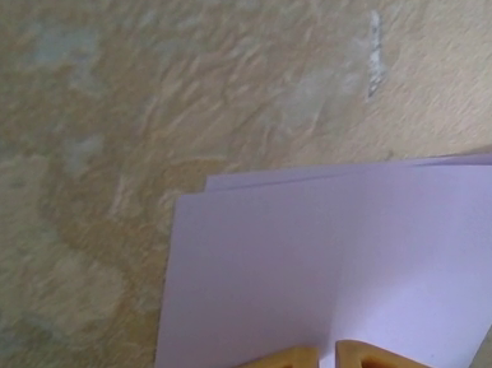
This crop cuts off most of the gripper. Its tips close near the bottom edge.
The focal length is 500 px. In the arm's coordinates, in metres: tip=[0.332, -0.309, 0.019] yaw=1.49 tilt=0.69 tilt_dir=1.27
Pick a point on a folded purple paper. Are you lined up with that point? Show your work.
Folded purple paper: pixel (362, 255)
Going straight down, the gripper lands at: (317, 356)
Offset right in the picture ≈ 0.009 m
Offset up in the picture ≈ 0.023 m
Picture right, in the arm's axes = (cos(yaw), sin(yaw)) = (cos(1.49), sin(1.49)) = (0.081, 0.997)
Picture up, in the arm's axes = (-sin(yaw), cos(yaw)) = (-0.997, 0.081)
Move = offset right · picture right + offset up · picture up = 0.009 · (0.081, 0.997) + 0.023 · (-0.997, 0.081) = (-0.022, 0.011) m
Target = tip + move = (0.332, -0.309) + (-0.022, 0.011) = (0.310, -0.298) m
Distance to move = √((-0.022)² + 0.011²) = 0.025 m
Lined up (within 0.02 m)? 0.025 ≥ 0.02, so no
